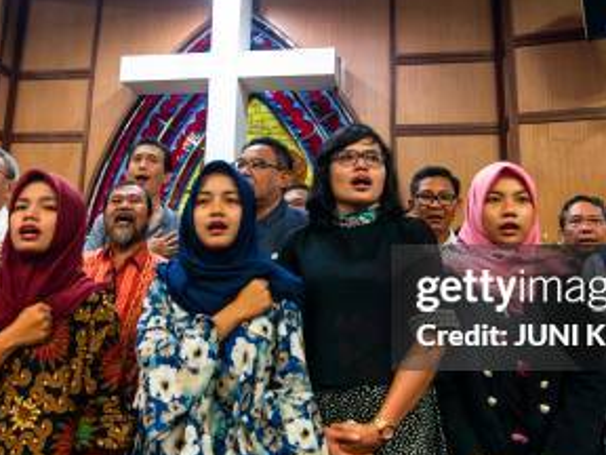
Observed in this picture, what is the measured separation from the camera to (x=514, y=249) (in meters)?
1.57

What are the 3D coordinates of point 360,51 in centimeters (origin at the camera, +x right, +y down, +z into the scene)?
(42, -129, 444)

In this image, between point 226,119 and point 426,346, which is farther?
point 226,119

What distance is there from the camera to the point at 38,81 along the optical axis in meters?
4.78

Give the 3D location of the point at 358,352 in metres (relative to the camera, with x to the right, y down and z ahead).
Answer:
(0.12, 0.27, 1.41)

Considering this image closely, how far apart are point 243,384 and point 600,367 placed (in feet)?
2.56

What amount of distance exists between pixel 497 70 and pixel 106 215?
3.19m

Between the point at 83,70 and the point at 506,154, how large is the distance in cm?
323

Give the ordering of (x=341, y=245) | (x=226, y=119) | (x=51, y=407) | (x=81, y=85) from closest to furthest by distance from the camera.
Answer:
(x=51, y=407) → (x=341, y=245) → (x=226, y=119) → (x=81, y=85)

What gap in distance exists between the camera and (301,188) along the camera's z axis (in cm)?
299

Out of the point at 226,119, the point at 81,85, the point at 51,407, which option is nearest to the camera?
the point at 51,407

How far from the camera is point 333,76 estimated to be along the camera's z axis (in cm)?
410

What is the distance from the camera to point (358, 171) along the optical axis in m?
1.50

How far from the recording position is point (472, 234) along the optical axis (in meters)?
1.71

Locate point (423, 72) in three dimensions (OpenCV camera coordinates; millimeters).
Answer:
(851, -1101, 4343)

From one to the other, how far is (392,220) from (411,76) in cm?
310

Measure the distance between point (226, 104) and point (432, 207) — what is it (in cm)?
214

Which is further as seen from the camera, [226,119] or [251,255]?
[226,119]

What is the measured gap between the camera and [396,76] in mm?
4376

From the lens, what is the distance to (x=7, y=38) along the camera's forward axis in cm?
467

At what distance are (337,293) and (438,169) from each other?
1.07 metres

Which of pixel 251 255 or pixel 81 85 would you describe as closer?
pixel 251 255

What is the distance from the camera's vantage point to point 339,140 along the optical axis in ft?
5.09
